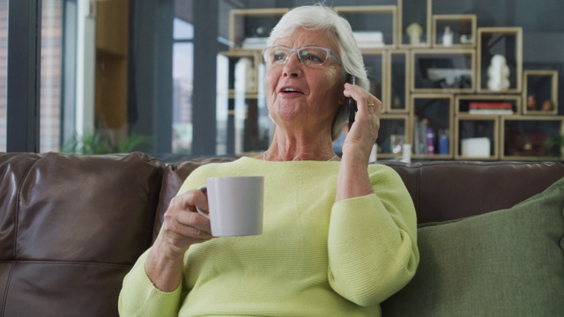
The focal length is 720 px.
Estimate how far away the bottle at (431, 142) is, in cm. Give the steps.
Endpoints: (430, 127), (430, 154)
Actual span ≈ 17.6 cm
Span in the image = 154 - 127 = 27 px
Depth = focal length · actual span / span in the image = 720 · 17.6 / 27 = 469.3 cm
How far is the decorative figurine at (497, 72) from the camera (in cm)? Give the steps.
Endpoints: (498, 53), (498, 91)
Actual span ≈ 23.6 cm
Span in the image = 91 - 53 = 38 px
Depth = focal length · actual span / span in the image = 720 · 23.6 / 38 = 447.2 cm
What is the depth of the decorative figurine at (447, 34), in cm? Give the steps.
Endpoints: (448, 25), (447, 46)
Actual span ≈ 13.1 cm
Span in the image = √((448 - 447)² + (46 - 25)²) = 21 px
Depth = focal length · actual span / span in the image = 720 · 13.1 / 21 = 449.1 cm
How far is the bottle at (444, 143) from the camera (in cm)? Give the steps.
Endpoints: (443, 129), (443, 154)
Actual span ≈ 16.5 cm
Span in the image = 154 - 129 = 25 px
Depth = focal length · actual span / span in the image = 720 · 16.5 / 25 = 475.2 cm
